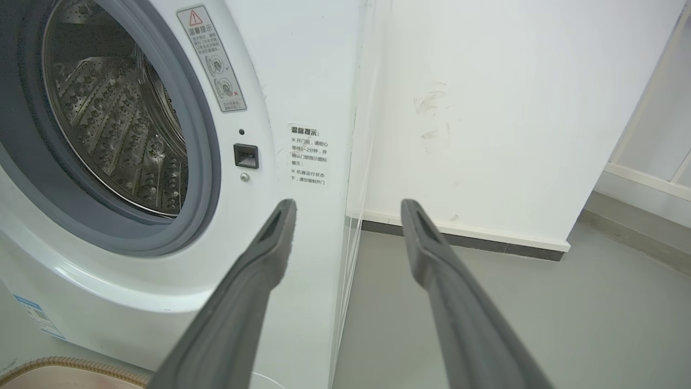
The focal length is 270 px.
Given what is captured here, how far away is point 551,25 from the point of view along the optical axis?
616 mm

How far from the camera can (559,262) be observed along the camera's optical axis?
34.51 inches

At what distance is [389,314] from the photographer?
26.37 inches

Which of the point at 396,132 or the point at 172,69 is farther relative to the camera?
the point at 396,132

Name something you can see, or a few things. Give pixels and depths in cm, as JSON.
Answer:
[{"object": "steel drum", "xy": [108, 124], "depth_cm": 56.3}]

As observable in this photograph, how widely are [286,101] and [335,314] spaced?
0.241 meters

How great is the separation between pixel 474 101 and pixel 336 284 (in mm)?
676

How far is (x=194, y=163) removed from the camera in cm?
26.0

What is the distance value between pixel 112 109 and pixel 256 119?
0.568m

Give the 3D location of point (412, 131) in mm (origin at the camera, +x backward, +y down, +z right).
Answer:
(-797, -184, 206)

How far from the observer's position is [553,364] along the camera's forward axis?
22.32 inches

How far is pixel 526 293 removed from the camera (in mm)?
751

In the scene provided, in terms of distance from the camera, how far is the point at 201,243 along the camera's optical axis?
31.8 centimetres

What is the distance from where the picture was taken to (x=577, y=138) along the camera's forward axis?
0.715 metres

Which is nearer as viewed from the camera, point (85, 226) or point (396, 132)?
point (85, 226)

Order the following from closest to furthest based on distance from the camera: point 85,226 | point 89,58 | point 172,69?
point 172,69
point 85,226
point 89,58

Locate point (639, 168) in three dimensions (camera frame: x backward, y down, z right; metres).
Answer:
(-1.069, -0.101, 1.267)

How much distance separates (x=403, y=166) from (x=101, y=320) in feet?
2.590
